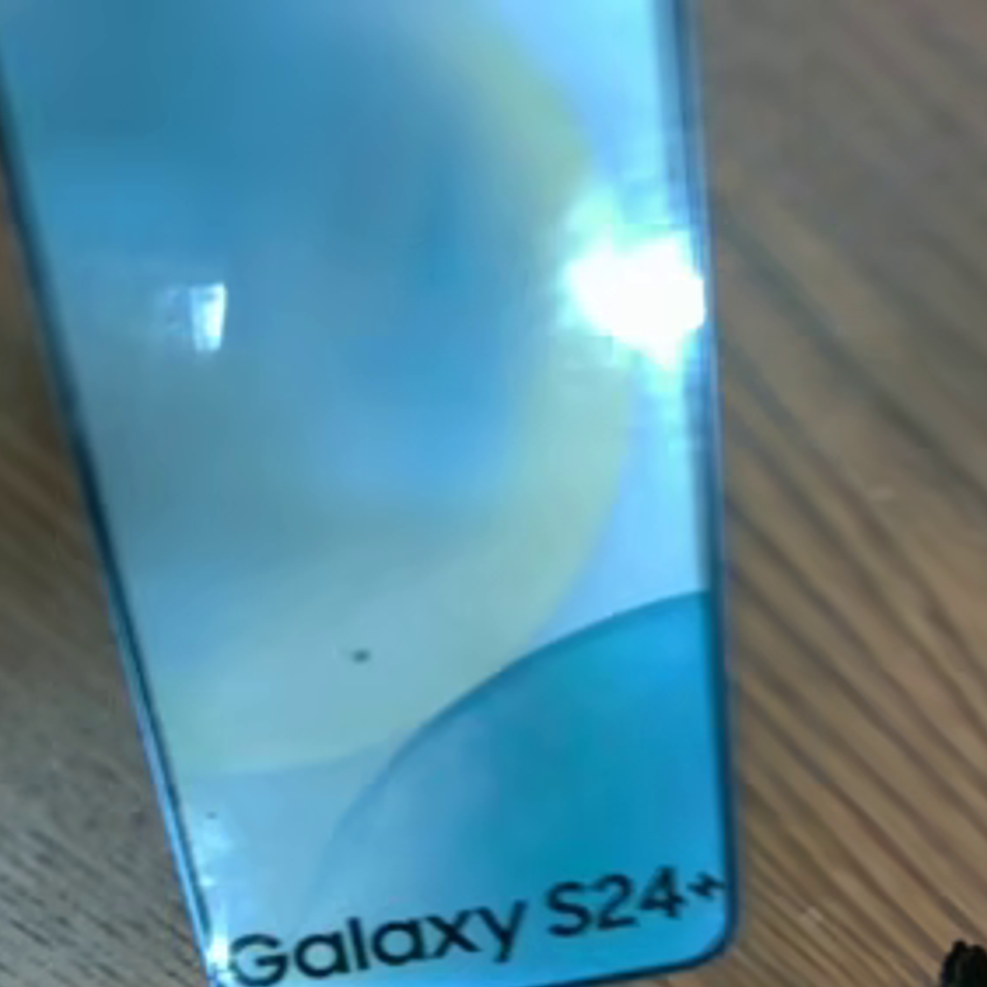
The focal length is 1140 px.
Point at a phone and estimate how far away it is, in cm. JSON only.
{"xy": [362, 225], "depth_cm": 12.7}
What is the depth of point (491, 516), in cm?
13.9
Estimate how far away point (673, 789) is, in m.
0.15
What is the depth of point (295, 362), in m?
0.13
